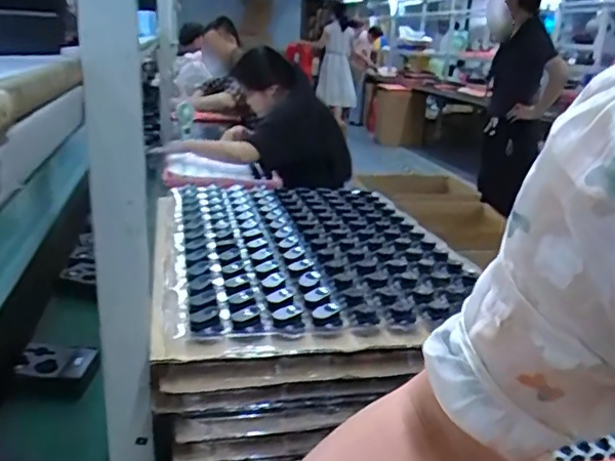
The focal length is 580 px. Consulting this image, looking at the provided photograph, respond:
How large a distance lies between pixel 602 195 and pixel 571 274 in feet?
0.135

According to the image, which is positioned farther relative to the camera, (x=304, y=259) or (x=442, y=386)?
(x=304, y=259)

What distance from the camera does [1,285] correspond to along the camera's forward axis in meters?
1.355

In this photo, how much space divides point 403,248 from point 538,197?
0.478 meters

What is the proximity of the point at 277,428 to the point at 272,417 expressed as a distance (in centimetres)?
1.3

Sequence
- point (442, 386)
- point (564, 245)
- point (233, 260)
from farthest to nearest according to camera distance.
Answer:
point (233, 260) → point (442, 386) → point (564, 245)

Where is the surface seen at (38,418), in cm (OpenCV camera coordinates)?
(-33.9, 23.7, 72.5)

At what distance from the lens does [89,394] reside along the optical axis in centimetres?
80.8

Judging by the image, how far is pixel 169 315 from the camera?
0.539 m

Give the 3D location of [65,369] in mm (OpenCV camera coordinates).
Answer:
(-347, 199, 824)

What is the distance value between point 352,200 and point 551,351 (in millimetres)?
694

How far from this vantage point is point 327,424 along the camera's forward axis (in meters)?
0.530

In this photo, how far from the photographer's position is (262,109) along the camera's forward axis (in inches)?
87.57

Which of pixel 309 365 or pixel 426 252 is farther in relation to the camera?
pixel 426 252

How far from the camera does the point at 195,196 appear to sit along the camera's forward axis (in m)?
0.918

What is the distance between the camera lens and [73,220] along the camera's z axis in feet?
4.126

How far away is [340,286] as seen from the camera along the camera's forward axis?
0.616 metres

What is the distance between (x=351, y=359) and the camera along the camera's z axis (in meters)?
0.517

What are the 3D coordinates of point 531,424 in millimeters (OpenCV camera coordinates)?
(120, 104, 308)

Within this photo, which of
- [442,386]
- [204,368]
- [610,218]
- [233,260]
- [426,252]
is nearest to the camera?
[610,218]

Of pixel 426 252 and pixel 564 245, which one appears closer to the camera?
pixel 564 245

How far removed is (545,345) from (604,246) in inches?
2.40

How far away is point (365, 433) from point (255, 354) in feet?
0.493
